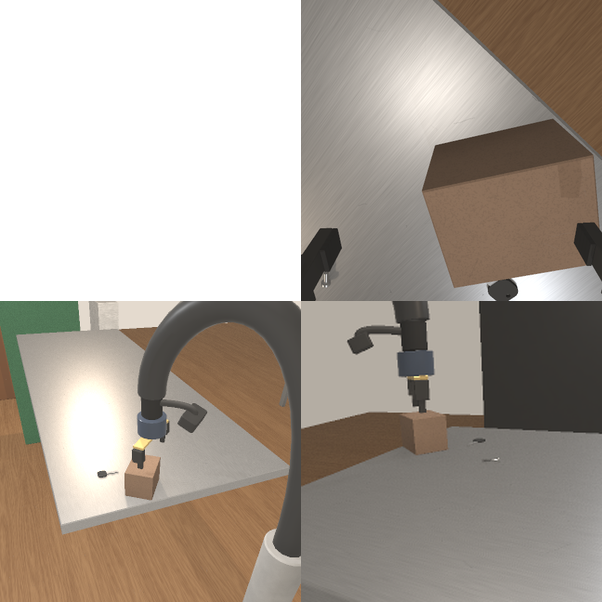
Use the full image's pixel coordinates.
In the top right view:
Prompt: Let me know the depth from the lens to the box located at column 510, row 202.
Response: 13.9 centimeters.

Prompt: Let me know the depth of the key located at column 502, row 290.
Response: 24.3 centimeters.

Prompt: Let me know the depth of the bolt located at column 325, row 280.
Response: 24.4 centimeters.

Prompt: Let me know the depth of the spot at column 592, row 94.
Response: 94.3 centimeters.

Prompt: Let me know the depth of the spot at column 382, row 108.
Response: 19.3 centimeters.

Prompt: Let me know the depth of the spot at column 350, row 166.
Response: 21.0 centimeters.

